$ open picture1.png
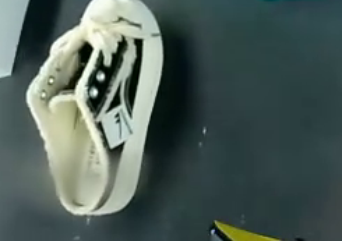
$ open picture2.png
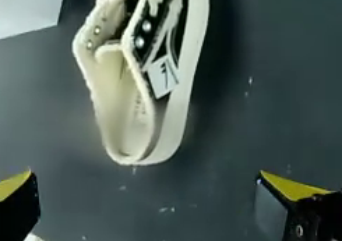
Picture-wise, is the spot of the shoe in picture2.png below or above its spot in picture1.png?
above
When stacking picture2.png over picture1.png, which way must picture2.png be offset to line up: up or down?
down
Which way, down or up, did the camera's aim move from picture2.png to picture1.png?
up
